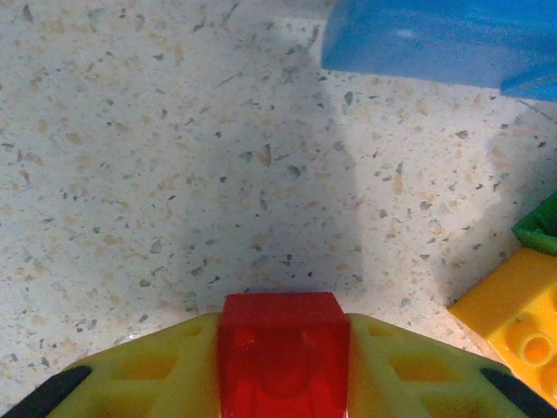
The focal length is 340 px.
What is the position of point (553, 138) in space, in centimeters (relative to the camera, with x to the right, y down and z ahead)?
(8.4, -2.1, 10.2)

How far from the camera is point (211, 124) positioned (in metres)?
0.096

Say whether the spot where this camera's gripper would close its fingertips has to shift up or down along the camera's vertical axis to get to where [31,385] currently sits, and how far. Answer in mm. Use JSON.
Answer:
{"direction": "down", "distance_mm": 21}

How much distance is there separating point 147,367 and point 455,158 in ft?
0.326

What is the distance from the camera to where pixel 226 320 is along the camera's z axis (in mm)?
82

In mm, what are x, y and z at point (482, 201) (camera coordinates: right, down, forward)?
(63, -2, 104)

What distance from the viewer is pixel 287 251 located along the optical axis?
0.103 meters

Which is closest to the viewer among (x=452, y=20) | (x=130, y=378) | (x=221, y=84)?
(x=452, y=20)

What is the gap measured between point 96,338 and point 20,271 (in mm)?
30

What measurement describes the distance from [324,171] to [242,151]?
0.025 m

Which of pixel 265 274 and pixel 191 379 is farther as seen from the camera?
pixel 265 274

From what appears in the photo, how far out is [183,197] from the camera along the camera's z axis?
0.324 ft

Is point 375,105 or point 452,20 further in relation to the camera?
point 375,105

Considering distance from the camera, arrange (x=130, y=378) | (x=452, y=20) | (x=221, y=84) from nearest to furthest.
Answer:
(x=452, y=20), (x=130, y=378), (x=221, y=84)

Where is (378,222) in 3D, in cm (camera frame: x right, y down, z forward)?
(3.0, 0.4, 10.3)

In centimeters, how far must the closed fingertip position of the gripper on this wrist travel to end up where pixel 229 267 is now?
2.5

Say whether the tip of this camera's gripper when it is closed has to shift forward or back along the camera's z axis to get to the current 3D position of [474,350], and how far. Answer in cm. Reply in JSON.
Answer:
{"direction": "forward", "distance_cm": 1.7}

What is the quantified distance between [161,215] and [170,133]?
0.024 meters

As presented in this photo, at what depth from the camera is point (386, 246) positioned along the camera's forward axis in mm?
104

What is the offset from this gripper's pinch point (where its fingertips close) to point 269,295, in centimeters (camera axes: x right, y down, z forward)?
(-0.4, -0.9, 0.6)

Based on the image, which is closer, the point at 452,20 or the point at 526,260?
the point at 452,20

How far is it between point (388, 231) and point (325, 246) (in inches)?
0.79

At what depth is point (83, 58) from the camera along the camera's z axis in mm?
92

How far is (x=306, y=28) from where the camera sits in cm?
9.4

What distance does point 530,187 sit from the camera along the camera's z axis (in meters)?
0.104

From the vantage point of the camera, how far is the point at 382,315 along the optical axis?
0.351 ft
